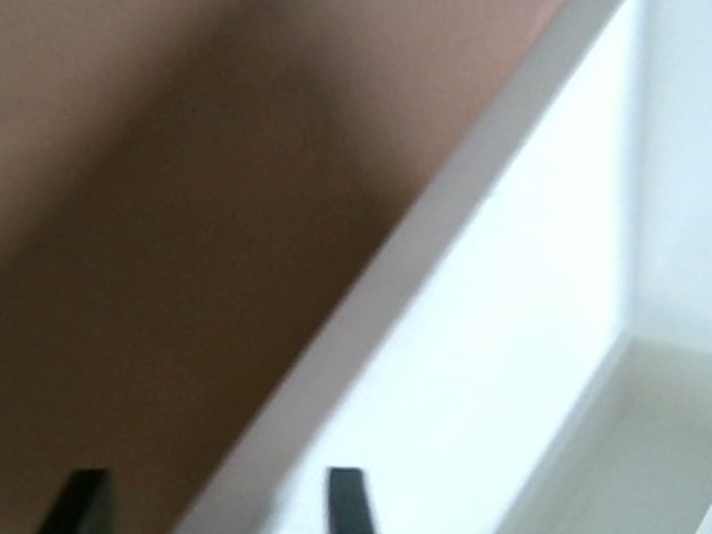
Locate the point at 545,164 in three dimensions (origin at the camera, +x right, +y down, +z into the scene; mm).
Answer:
(52, -29, 237)

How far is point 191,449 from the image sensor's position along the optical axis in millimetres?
312

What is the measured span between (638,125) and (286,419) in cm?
16.6

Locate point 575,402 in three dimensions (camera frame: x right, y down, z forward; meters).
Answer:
(0.089, 0.055, 0.357)

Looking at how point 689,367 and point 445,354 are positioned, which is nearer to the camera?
point 445,354

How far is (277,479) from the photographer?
138 mm

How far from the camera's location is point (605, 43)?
0.176 meters

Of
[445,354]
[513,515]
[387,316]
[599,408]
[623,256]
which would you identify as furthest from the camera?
[599,408]

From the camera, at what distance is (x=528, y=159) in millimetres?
164

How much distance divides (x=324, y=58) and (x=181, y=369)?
4.58 inches

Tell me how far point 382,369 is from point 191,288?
5.23 inches

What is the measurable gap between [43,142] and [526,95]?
115 mm

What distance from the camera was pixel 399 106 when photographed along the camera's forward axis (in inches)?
12.59

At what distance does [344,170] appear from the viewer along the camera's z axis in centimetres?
30.9

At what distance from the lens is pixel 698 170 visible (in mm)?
272

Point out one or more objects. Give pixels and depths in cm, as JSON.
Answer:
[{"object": "drawer", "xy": [653, 170], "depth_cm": 28.0}]

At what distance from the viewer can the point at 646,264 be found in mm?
330

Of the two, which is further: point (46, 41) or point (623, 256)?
point (623, 256)
